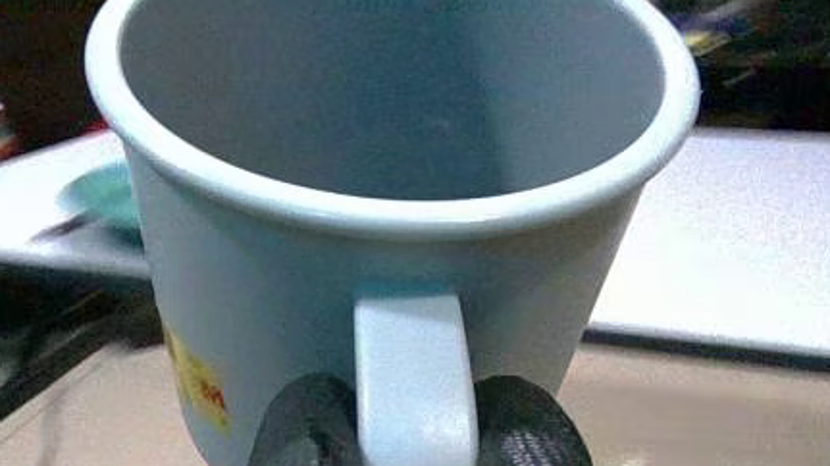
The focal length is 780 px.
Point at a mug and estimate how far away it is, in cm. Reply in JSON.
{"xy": [395, 129], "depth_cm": 14.9}
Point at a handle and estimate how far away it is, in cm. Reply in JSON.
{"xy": [413, 362], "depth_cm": 8.0}
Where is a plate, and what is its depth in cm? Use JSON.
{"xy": [101, 193], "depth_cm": 64.5}
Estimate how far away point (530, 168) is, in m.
0.139
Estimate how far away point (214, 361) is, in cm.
11.5
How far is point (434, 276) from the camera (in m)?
0.085
